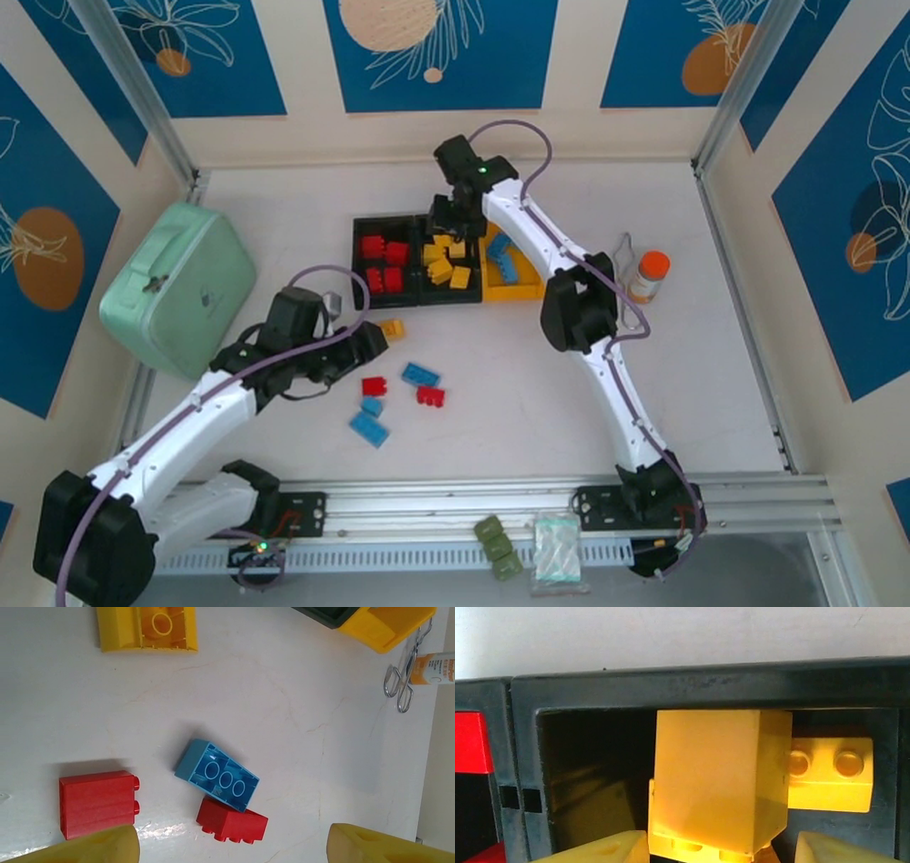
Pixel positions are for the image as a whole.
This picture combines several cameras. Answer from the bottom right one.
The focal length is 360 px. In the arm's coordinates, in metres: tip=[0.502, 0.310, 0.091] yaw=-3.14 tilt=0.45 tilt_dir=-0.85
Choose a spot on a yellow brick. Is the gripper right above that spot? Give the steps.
Yellow brick: at (719, 785)
Where the gripper would land: (725, 843)
Offset right in the image ≈ -0.002 m
Offset up in the image ≈ 0.016 m
Image right, in the arm's axes = (cos(yaw), sin(yaw)) = (cos(-3.14), sin(-3.14)) = (-1.000, -0.002)
Image up, in the arm's axes = (-sin(yaw), cos(yaw)) = (0.002, -1.000)
Move = offset right × image right + offset up × image up = -0.002 × (-1.000, -0.002) + 0.016 × (0.002, -1.000) = (0.002, -0.016) m
New position = tip + move = (0.502, 0.310) + (0.002, -0.016) = (0.504, 0.294) m
Length of the move = √(0.002² + (-0.016)²) = 0.016 m
Lined up (within 0.02 m)? 0.016 < 0.02, so yes
